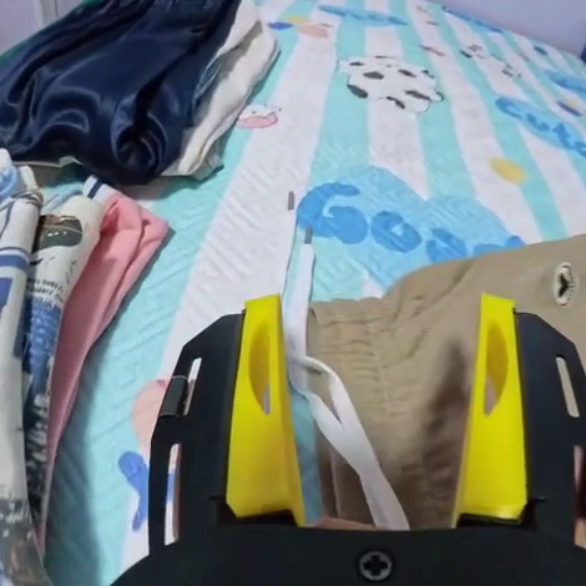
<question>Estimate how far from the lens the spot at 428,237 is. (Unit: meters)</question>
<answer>0.341 meters</answer>
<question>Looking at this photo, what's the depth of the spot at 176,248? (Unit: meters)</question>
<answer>0.305 meters</answer>
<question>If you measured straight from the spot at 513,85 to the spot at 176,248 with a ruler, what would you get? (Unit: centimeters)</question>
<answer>82.4 centimeters</answer>
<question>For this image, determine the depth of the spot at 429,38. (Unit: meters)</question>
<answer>0.725 meters</answer>
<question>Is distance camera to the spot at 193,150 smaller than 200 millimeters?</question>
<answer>no</answer>
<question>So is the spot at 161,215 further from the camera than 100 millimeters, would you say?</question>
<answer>yes</answer>
